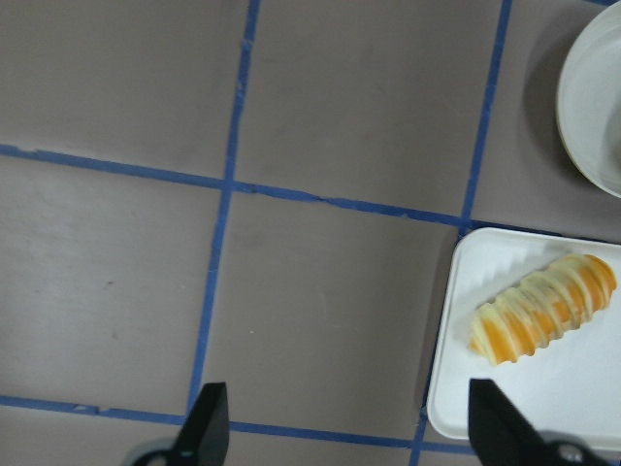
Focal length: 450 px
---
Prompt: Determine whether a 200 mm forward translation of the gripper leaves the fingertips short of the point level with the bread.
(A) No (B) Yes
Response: B

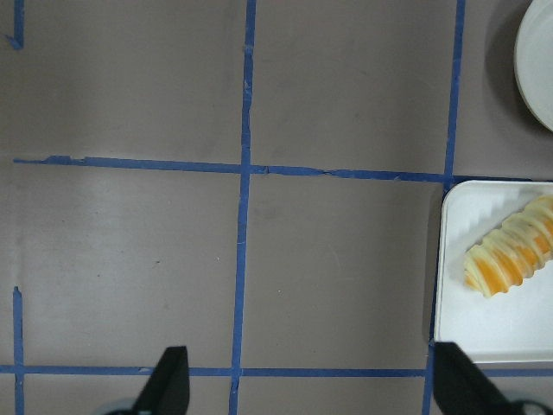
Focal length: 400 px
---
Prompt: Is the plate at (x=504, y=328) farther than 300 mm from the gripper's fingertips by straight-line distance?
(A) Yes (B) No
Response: A

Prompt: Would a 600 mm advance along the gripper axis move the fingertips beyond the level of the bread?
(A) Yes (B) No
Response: A

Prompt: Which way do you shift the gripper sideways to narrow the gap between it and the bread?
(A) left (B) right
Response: B

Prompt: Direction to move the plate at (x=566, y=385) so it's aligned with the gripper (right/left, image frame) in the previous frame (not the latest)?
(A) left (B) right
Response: A

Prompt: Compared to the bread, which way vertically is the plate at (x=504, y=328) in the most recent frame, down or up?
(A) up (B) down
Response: B

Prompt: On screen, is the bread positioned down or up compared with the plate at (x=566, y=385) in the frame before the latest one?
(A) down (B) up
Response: B

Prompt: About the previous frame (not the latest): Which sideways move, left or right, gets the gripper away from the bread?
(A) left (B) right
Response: A

